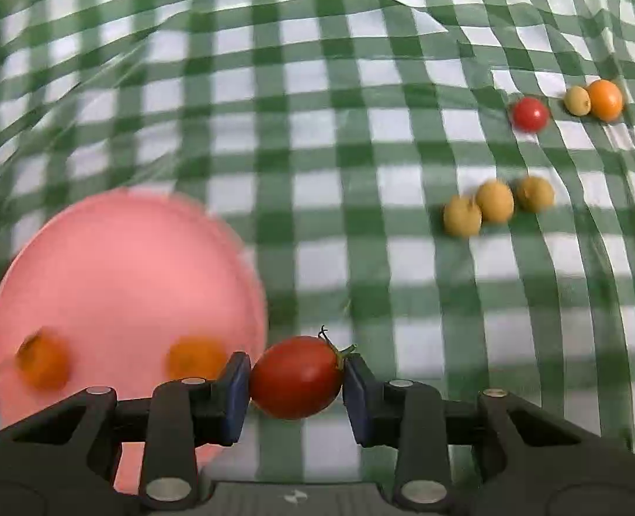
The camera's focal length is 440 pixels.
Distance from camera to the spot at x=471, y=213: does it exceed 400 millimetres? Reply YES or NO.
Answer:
NO
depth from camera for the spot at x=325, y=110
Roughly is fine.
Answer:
331 millimetres
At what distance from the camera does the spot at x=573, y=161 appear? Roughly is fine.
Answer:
314 millimetres
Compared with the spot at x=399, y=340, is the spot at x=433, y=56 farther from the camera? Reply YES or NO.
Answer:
YES
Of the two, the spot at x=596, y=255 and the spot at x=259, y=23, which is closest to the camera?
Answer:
the spot at x=596, y=255
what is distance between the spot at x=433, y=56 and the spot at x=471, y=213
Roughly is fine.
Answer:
161 millimetres
